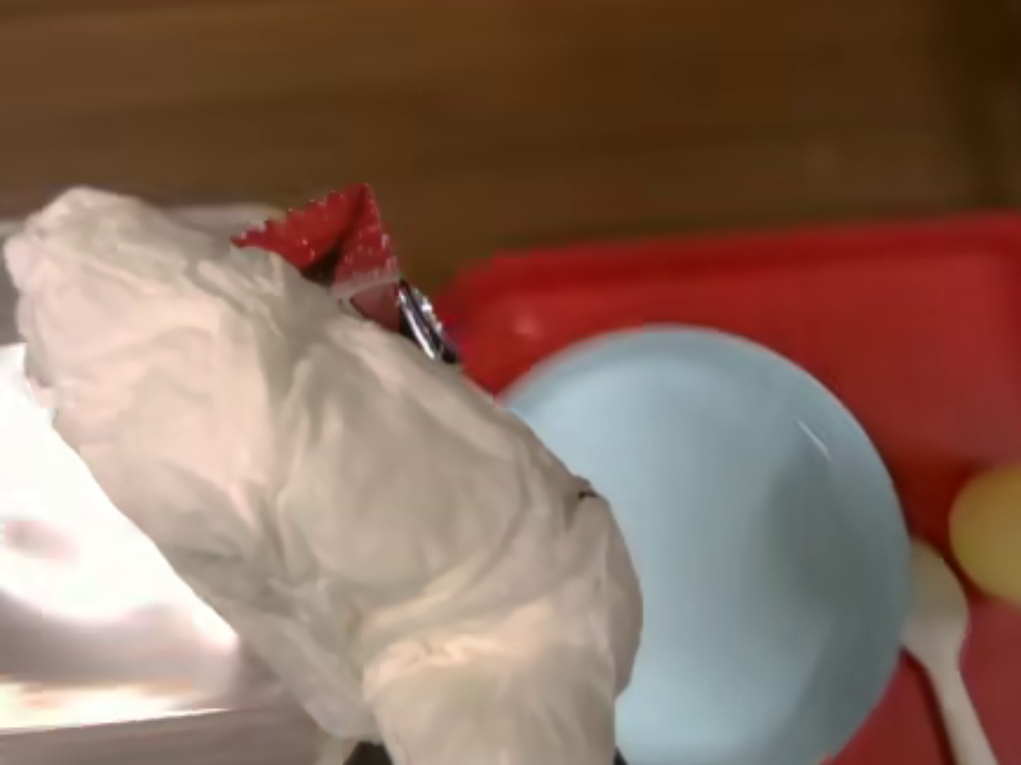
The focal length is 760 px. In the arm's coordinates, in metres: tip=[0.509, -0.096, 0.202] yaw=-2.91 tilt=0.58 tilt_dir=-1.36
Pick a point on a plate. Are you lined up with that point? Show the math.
Plate: at (719, 447)
Where the gripper would land: (484, 532)
Offset right in the picture ≈ 0.097 m
Offset up in the picture ≈ 0.035 m
Picture right, in the arm's axes = (cos(yaw), sin(yaw)) = (cos(-2.91), sin(-2.91)) = (-0.973, -0.230)
Picture up, in the arm's axes = (-sin(yaw), cos(yaw)) = (0.230, -0.973)
Move = offset right × picture right + offset up × picture up = 0.097 × (-0.973, -0.230) + 0.035 × (0.230, -0.973) = (-0.086, -0.056) m
Target = tip + move = (0.509, -0.096) + (-0.086, -0.056) = (0.423, -0.152) m
Length of the move = √((-0.086)² + (-0.056)²) = 0.103 m
Lined up (within 0.02 m)? 0.103 ≥ 0.02, so no
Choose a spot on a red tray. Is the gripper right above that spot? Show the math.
Red tray: at (944, 317)
Where the gripper would land: (484, 532)
Offset right in the picture ≈ 0.195 m
Offset up in the picture ≈ 0.090 m
Picture right, in the arm's axes = (cos(yaw), sin(yaw)) = (cos(-2.91), sin(-2.91)) = (-0.973, -0.230)
Picture up, in the arm's axes = (-sin(yaw), cos(yaw)) = (0.230, -0.973)
Move = offset right × picture right + offset up × picture up = 0.195 × (-0.973, -0.230) + 0.090 × (0.230, -0.973) = (-0.169, -0.132) m
Target = tip + move = (0.509, -0.096) + (-0.169, -0.132) = (0.340, -0.228) m
Length of the move = √((-0.169)² + (-0.132)²) = 0.214 m
Lined up (within 0.02 m)? 0.214 ≥ 0.02, so no
